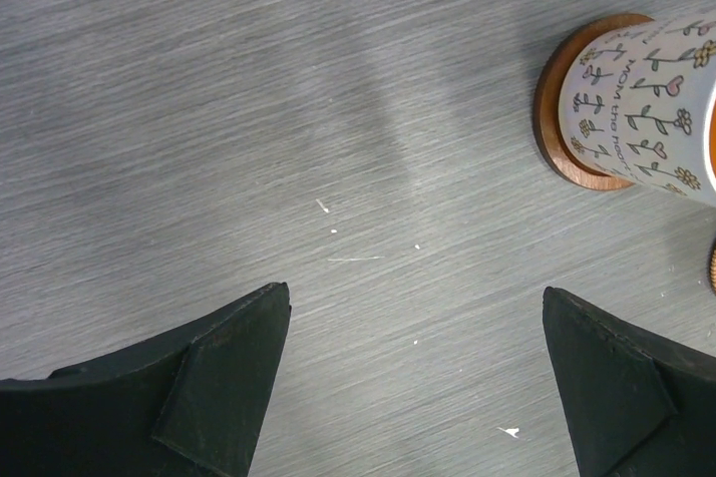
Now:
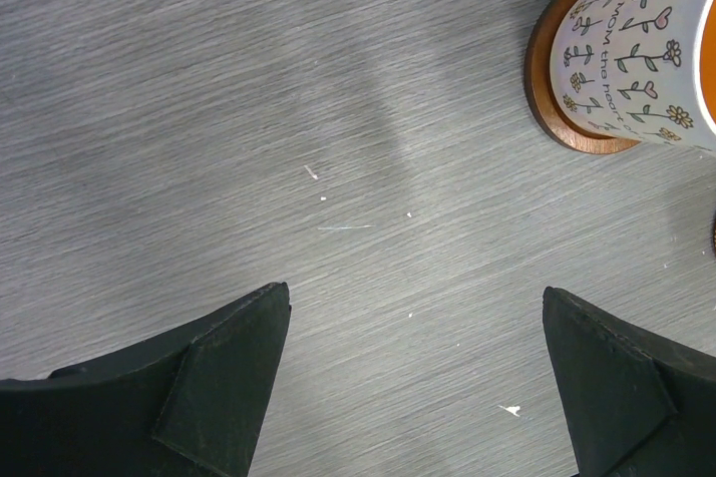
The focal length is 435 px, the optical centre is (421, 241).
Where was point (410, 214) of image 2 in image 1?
[418, 246]
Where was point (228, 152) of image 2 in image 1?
[241, 186]
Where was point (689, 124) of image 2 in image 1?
[696, 186]
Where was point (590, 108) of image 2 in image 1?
[597, 154]
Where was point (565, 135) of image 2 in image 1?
[570, 172]
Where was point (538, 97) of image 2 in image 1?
[545, 134]
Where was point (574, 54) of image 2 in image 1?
[583, 101]
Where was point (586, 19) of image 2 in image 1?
[596, 69]
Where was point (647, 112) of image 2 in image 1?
[655, 168]
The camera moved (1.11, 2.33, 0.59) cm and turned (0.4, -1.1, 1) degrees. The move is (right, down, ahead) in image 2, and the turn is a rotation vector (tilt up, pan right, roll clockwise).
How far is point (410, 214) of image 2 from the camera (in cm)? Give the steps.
In image 1: (418, 246)
Lens distortion: small
Without the rotation = (418, 246) rotated by (-0.4, 1.1, -1) degrees = (426, 249)
Shift in y = 249 - 214 = 35 px
Pixels from centre = 249 - 241 = 8 px
Depth = (focal length × move down - pixels from centre × move ahead) / shift = (435 × 2.33 - 8 × 0.59) / 35 = (1013.55 - 4.72) / 35 = 1008.83 / 35 = 28.8 cm
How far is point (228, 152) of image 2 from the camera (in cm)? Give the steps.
In image 1: (241, 186)
Lens distortion: small
Without the rotation = (241, 186) rotated by (-0.4, 1.1, -1) degrees = (250, 193)
Shift in y = 193 - 152 = 41 px
Pixels from centre = 193 - 241 = -48 px
Depth = (focal length × move down - pixels from centre × move ahead) / shift = (435 × 2.33 - (-48) × 0.59) / 41 = (1013.55 - (-28.32)) / 41 = 1041.87 / 41 = 25.4 cm
